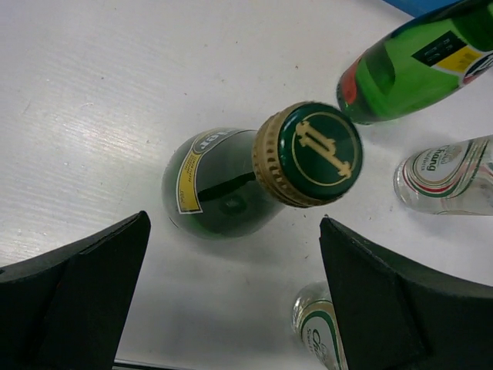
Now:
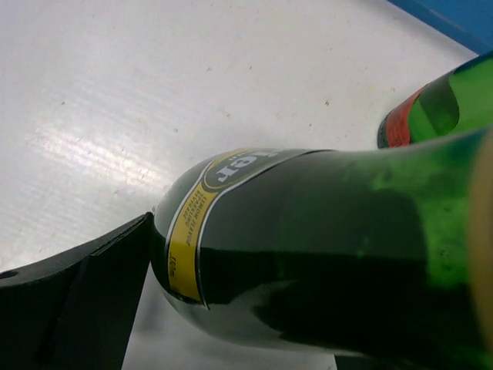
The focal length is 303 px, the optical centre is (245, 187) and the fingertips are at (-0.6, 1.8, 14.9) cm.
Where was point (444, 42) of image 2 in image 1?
[390, 10]
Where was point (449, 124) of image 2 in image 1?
[388, 83]
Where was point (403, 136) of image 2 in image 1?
[352, 91]
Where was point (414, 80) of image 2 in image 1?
[364, 44]
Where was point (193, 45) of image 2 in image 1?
[192, 28]
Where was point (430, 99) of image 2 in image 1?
[372, 60]
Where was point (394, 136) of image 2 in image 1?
[346, 91]
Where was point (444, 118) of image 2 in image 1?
[384, 77]
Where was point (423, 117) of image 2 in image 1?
[367, 75]
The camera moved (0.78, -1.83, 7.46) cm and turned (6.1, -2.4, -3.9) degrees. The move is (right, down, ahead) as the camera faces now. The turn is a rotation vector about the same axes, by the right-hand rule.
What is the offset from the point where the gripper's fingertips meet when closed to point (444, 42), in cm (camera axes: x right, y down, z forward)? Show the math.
In image 1: (390, 10)
Lens distortion: small
Without the rotation = (390, 10) rotated by (-6.1, 2.4, 3.9) degrees = (408, 58)
Parallax in x = 408 - 444 = -36 px
Pixels from centre = 408 - 245 = 163 px
Depth = (focal length * move right - pixels from centre * move ahead) / parallax = (303 * 0.78 - 163 * 7.46) / (-36) = (236.34 - 1215.98) / (-36) = -979.64 / (-36) = 27.2 cm
Right of the camera: about 18.2 cm
Down from the camera: about -13.3 cm
Offset = (right, down, depth) - fingertips = (18.2, -13.3, 27.2) - (-0.6, 1.8, 14.9) = (18.8, -15.1, 12.3) cm
Between the fingers? no
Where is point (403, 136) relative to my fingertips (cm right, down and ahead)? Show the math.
In image 1: (352, 91)
Lens distortion: small
Without the rotation = (352, 91) rotated by (-6.1, 2.4, 3.9) degrees = (369, 132)
Parallax in x = 369 - 403 = -34 px
Pixels from centre = 369 - 245 = 124 px
Depth = (focal length * move right - pixels from centre * move ahead) / parallax = (303 * 0.78 - 124 * 7.46) / (-34) = (236.34 - 925.04) / (-34) = -688.7 / (-34) = 20.3 cm
Right of the camera = (x - centre x) * depth / focal length = (403 - 245) * 20.3 / 303 = 10.6 cm
Down from the camera = (y - centre y) * depth / focal length = (136 - 187) * 20.3 / 303 = -3.4 cm
Offset = (right, down, depth) - fingertips = (10.6, -3.4, 20.3) - (-0.6, 1.8, 14.9) = (11.2, -5.2, 5.4) cm
Between the fingers? no
